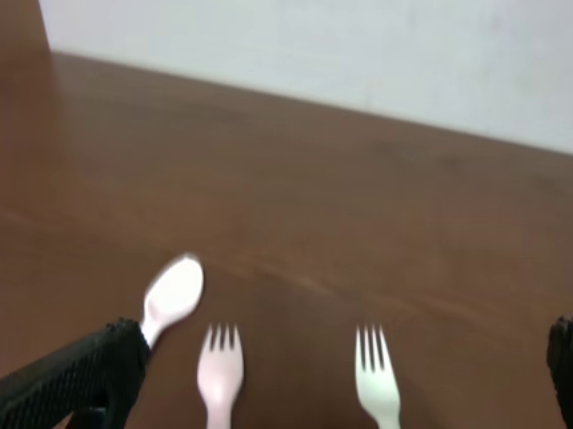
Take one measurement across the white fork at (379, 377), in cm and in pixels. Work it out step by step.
Physical size: about 2.4 cm
Edges: (356, 382), (393, 375)
Size in the image = sqrt((393 - 356)^2 + (382 - 375)^2) = 38 px
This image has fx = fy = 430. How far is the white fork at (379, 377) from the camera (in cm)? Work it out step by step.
Distance = focal length * physical size / size in the image = 430 * 2.4 / 38 = 27.2 cm
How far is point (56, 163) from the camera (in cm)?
41.0
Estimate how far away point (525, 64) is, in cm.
53.9
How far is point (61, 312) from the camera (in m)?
0.28
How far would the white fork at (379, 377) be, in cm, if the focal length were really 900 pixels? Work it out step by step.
Distance = focal length * physical size / size in the image = 900 * 2.4 / 38 = 56.8 cm
